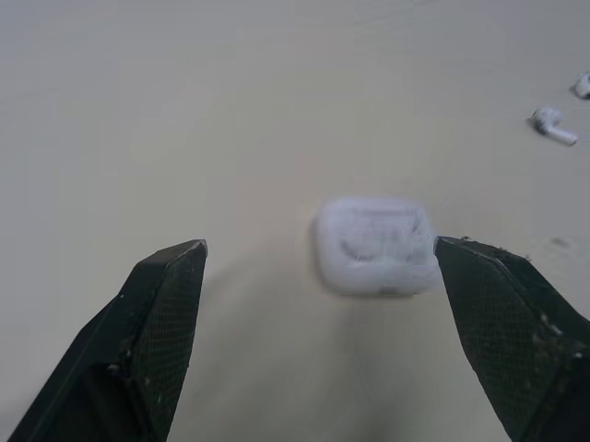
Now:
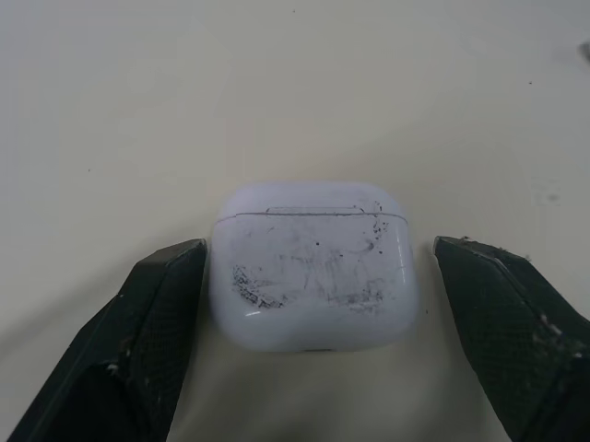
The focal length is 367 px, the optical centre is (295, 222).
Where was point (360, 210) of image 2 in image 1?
[407, 212]
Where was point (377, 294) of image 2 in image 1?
[424, 261]
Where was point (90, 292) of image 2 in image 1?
[231, 270]
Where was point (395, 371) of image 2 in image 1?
[436, 314]
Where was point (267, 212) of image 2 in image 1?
[352, 215]
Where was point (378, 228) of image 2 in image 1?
[419, 225]
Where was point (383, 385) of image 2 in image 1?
[430, 322]
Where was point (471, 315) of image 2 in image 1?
on the gripper
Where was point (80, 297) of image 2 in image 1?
[225, 273]
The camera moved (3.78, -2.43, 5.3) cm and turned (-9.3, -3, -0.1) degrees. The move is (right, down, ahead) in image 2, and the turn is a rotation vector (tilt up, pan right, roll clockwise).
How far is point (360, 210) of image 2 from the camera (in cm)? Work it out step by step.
In image 1: (407, 212)
Lens distortion: small
With the camera's turn undone = (407, 212) rotated by (9.3, 3, 0.1) degrees = (431, 151)
Disparity in x = 431 - 360 = 71 px
Pixels from centre = 431 - 295 = 136 px
Depth = (focal length × move right - pixels from centre × move ahead) / disparity = (367 × 3.78 - 136 × 5.3) / 71 = (1387.26 - 720.8) / 71 = 666.46 / 71 = 9.4 cm
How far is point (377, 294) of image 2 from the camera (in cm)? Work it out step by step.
In image 1: (424, 261)
Lens distortion: small
With the camera's turn undone = (424, 261) rotated by (9.3, 3, 0.1) degrees = (445, 202)
Disparity in y = 202 - 294 = -92 px
Pixels from centre = 202 - 222 = -20 px
Depth = (focal length × move down - pixels from centre × move ahead) / disparity = (367 × (-2.43) - (-20) × 5.3) / (-92) = (-891.81 - (-106)) / (-92) = -785.81 / (-92) = 8.5 cm
